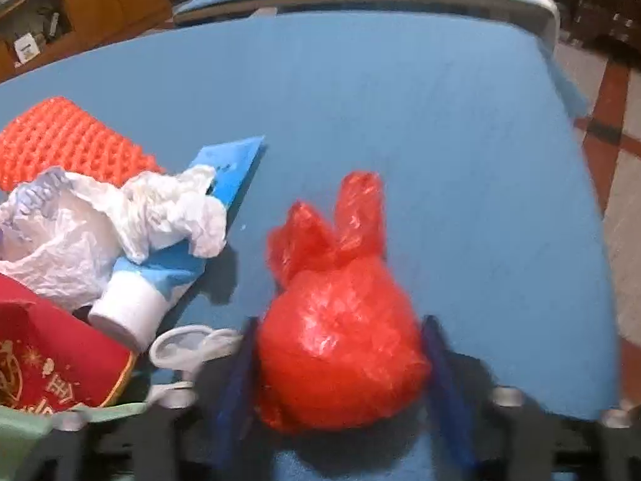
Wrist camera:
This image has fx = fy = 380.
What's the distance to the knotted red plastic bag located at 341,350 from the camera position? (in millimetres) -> 92 mm
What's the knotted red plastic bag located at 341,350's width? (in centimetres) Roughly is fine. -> 4 cm
